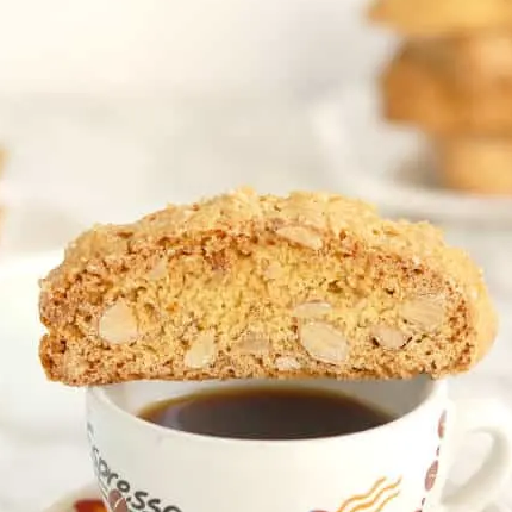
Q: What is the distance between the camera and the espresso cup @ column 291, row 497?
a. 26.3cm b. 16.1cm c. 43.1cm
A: c
